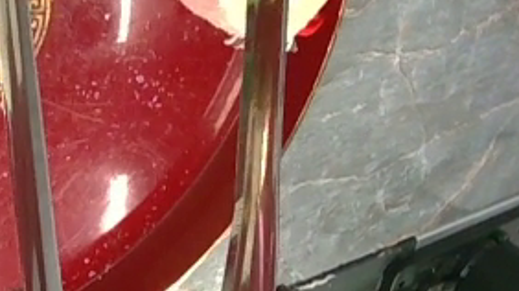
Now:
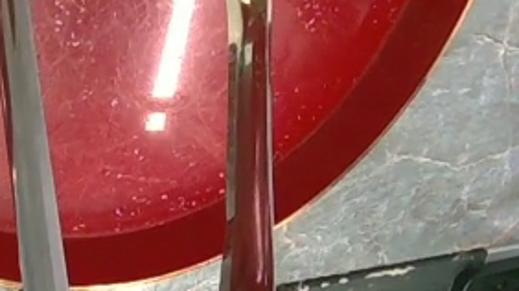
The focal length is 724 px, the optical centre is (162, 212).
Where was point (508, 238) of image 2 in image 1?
[439, 221]
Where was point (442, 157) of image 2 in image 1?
[346, 173]
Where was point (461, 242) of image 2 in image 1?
[384, 239]
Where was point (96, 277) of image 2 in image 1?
out of view
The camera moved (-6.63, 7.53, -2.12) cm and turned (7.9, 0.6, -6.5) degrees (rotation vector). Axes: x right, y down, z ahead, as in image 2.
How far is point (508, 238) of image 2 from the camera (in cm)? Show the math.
In image 1: (439, 221)
Lens distortion: small
Corrected for the turn = (439, 221) rotated by (-7.9, -0.6, 6.5) degrees = (426, 353)
Disparity in y = 353 − 238 = 115 px
Pixels from centre = 353 − 212 = 141 px
Depth = (focal length × move down − pixels from centre × move ahead) / disparity = (724 × 7.53 − 141 × (-2.12)) / 115 = (5451.72 − (-298.92)) / 115 = 5750.64 / 115 = 50.0 cm
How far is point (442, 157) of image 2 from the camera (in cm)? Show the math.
In image 1: (346, 173)
Lens distortion: small
Corrected for the turn = (346, 173) rotated by (-7.9, -0.6, 6.5) degrees = (336, 293)
Disparity in y = 293 − 157 = 136 px
Pixels from centre = 293 − 212 = 81 px
Depth = (focal length × move down − pixels from centre × move ahead) / disparity = (724 × 7.53 − 81 × (-2.12)) / 136 = (5451.72 − (-171.72)) / 136 = 5623.44 / 136 = 41.3 cm
